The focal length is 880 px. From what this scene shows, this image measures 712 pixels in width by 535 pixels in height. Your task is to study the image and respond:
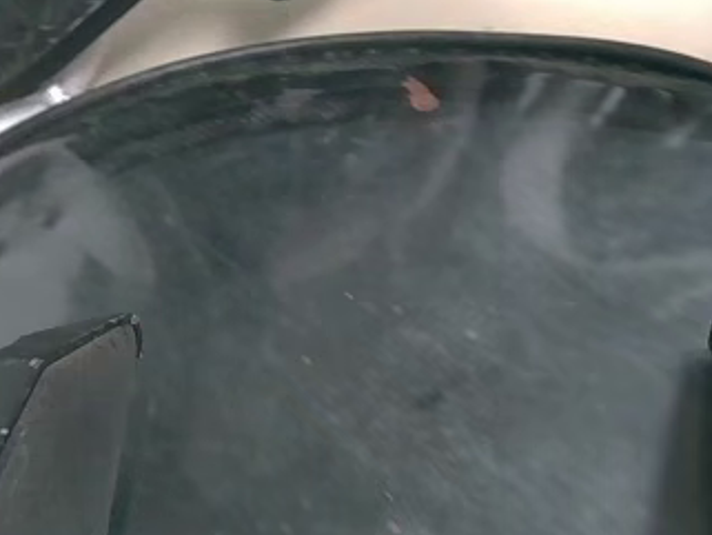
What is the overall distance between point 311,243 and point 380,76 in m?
0.032

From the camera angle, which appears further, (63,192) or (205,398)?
(63,192)

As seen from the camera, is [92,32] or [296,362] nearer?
[296,362]

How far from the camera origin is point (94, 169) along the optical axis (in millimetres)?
135

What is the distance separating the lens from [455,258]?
4.64 inches

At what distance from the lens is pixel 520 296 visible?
113 mm

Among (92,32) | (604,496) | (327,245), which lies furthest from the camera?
(92,32)

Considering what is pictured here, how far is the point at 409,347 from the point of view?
11.0cm

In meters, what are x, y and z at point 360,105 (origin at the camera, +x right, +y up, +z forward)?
(0.001, 0.025, 0.136)

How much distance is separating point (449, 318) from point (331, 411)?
0.019 meters

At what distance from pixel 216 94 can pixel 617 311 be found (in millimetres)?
71

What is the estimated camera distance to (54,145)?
0.137 meters

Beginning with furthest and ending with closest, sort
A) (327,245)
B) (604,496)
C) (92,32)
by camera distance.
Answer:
(92,32) > (327,245) > (604,496)

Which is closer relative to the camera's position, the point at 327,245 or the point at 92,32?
the point at 327,245

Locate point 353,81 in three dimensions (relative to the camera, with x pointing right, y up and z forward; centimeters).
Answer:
(0.0, 2.9, 13.8)

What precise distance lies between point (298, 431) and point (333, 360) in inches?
0.41

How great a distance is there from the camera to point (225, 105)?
0.455 feet

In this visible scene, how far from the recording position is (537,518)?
96mm

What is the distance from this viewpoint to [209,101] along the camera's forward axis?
13.9cm

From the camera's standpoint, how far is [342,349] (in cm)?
11.1

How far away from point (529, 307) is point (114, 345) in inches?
2.02

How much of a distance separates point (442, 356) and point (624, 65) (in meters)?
0.062

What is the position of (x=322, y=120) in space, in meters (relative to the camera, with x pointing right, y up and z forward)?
(-0.005, 0.022, 0.135)
